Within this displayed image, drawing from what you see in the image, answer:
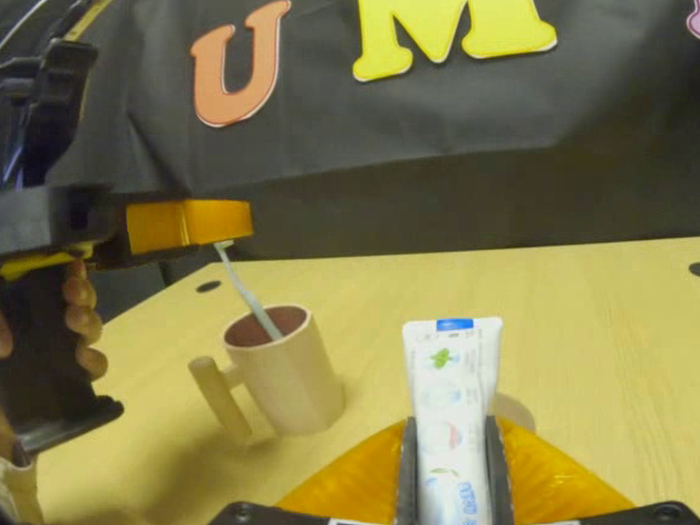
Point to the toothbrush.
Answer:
[262, 319]

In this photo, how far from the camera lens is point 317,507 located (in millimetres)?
83

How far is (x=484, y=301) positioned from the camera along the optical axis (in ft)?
1.454

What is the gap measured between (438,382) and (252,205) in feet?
2.375

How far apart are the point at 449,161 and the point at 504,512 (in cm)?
59.0

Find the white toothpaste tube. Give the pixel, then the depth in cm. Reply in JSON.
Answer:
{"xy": [454, 376], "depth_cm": 14.1}

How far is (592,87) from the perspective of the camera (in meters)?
0.435

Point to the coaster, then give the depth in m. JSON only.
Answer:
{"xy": [516, 406], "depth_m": 0.262}

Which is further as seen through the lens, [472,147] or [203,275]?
[203,275]

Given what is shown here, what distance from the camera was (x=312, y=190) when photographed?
28.14 inches

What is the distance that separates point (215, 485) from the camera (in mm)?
251

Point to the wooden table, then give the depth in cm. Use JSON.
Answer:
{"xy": [675, 363], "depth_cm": 23.2}

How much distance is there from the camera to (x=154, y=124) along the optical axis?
3.068ft

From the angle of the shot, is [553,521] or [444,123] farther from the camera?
[444,123]

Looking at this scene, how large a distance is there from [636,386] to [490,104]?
0.496m

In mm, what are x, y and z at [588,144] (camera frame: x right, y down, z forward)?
(342, -201, 473)

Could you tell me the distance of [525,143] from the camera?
1.710 ft

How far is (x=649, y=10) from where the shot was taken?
323mm

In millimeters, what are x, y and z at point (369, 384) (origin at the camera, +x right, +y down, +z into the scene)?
(13, 127, 345)

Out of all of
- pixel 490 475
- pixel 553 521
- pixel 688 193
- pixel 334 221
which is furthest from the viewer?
pixel 334 221

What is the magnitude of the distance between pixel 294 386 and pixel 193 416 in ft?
0.520
